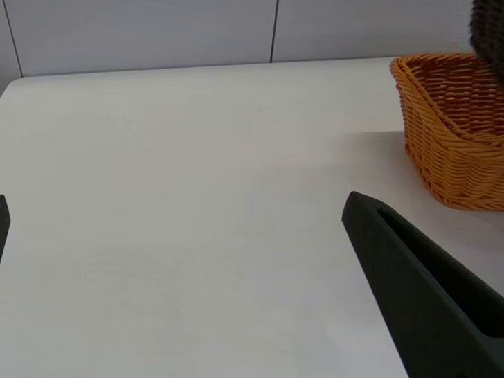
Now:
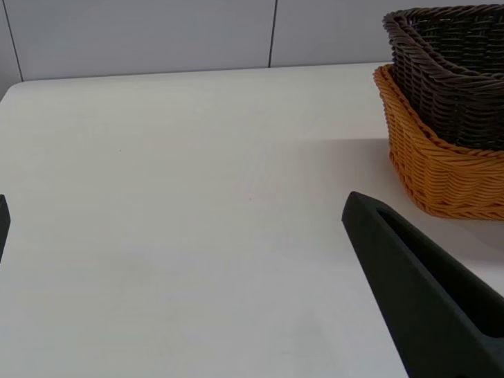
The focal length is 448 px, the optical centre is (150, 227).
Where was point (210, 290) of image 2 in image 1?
[211, 287]
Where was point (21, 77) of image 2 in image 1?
[21, 72]
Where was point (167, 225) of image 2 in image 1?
[168, 222]
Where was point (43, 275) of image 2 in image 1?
[44, 273]
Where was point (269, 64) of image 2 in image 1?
[272, 59]
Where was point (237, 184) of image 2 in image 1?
[239, 181]
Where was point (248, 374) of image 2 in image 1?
[250, 372]
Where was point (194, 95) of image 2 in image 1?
[195, 91]
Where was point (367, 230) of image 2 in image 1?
on the gripper
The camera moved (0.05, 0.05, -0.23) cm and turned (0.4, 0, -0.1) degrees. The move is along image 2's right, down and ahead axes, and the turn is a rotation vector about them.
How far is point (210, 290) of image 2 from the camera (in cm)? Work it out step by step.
Same point in image 1: (211, 287)
Lens distortion: small
With the camera's turn undone = (211, 287) rotated by (-0.4, 0, 0.1) degrees = (211, 290)
Shift in x = 211 - 210 = 1 px, too small to triangulate
Estimated depth ~ 37.2 cm
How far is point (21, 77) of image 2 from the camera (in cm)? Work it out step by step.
Same point in image 1: (21, 72)
Lens distortion: small
With the camera's turn undone = (21, 72) rotated by (-0.4, 0, 0.1) degrees = (22, 75)
Shift in y = 75 - 77 = -2 px, too small to triangulate
Estimated depth ~ 73.3 cm
